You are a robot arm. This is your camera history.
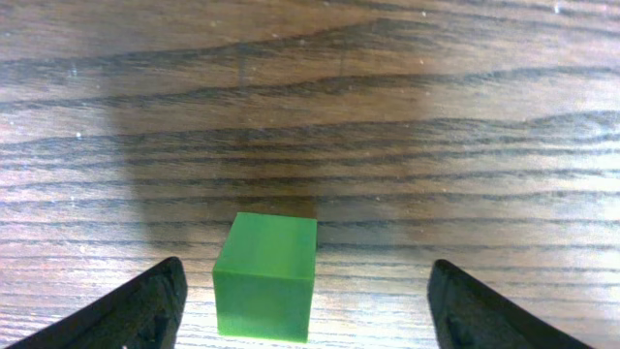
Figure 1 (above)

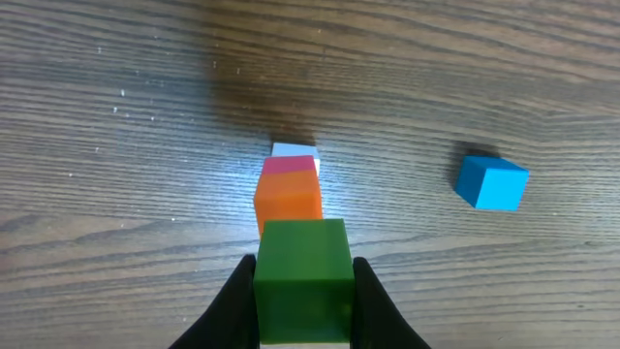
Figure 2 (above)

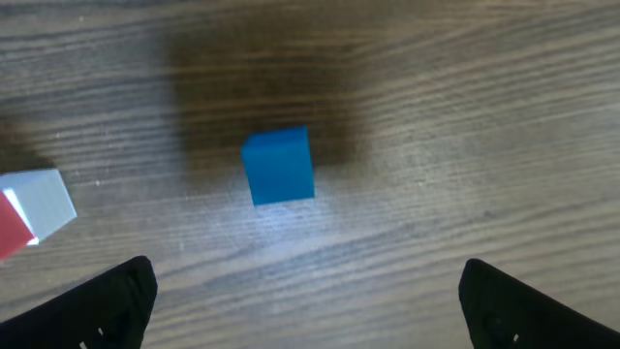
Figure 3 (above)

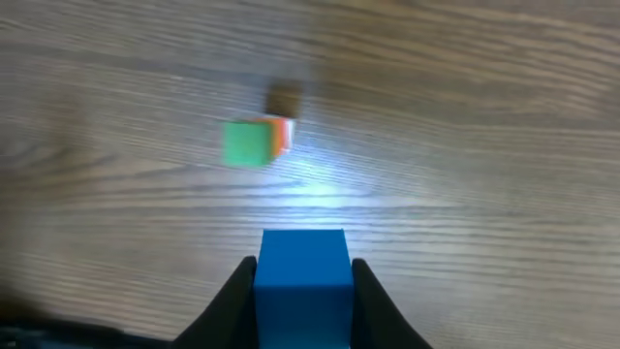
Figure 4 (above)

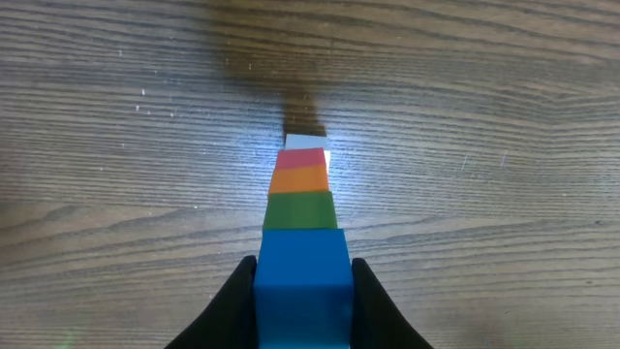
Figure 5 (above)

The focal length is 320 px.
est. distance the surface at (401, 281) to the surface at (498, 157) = 5 inches
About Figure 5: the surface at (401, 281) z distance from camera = 10 inches
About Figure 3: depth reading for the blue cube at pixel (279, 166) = 5 inches
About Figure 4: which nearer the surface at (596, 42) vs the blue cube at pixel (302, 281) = The blue cube at pixel (302, 281)
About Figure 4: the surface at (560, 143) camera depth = 11 inches
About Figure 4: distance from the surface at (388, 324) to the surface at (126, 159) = 12 inches
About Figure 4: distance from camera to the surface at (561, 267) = 12 inches
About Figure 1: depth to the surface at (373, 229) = 4 inches
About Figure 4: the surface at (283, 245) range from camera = 4 inches
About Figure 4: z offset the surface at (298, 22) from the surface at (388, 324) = 8 inches
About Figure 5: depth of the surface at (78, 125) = 8 inches
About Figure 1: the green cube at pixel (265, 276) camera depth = 3 inches
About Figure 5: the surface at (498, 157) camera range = 8 inches
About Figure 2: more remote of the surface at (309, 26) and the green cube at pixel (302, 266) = The surface at (309, 26)
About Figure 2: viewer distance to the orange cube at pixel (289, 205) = 5 inches
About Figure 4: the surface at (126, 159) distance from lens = 12 inches
